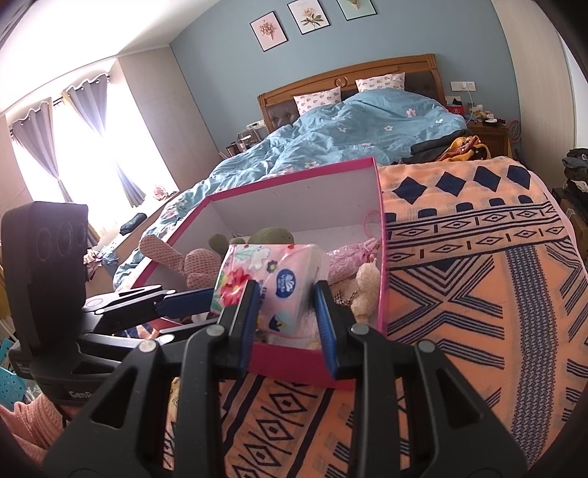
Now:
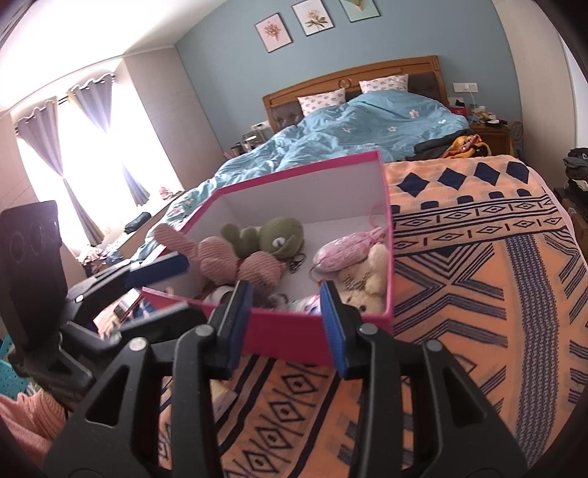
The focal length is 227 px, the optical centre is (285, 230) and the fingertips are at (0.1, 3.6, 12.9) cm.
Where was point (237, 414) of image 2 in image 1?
[226, 429]
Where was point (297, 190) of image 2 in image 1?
[290, 196]
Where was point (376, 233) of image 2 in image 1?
[370, 244]
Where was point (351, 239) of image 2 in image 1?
[342, 252]
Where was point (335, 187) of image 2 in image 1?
[328, 194]
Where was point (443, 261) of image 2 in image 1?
[440, 276]
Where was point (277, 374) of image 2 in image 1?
[265, 392]
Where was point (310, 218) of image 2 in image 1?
[303, 226]
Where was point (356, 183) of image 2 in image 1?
[350, 191]
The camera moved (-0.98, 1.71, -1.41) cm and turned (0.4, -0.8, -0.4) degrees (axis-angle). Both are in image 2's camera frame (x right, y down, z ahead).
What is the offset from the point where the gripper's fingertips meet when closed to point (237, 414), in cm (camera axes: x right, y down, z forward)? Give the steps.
In image 1: (226, 429)
Lens distortion: too large to triangulate
Depth ≈ 17.2 cm
Right of the camera ≈ -4.9 cm
Down from the camera ≈ 19.0 cm
Offset = (right, down, depth) - fingertips = (-4.9, 19.0, 17.2) - (0.1, 3.6, 12.9) = (-5.0, 15.4, 4.3) cm
Would closing now pinch that exact spot? no
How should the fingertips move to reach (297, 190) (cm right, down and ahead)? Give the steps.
In image 1: (290, 196)
Lens distortion: small
Corrected for the turn = (290, 196) rotated by (-0.4, 0.8, 0.4) degrees = (293, 198)
Disparity in y = 198 - 190 = 8 px, too small to triangulate
Depth ≈ 35.5 cm
Right of the camera ≈ 2.0 cm
Down from the camera ≈ -6.4 cm
Offset = (right, down, depth) - fingertips = (2.0, -6.4, 35.5) - (0.1, 3.6, 12.9) = (1.9, -10.0, 22.6) cm
Would closing now pinch that exact spot? no
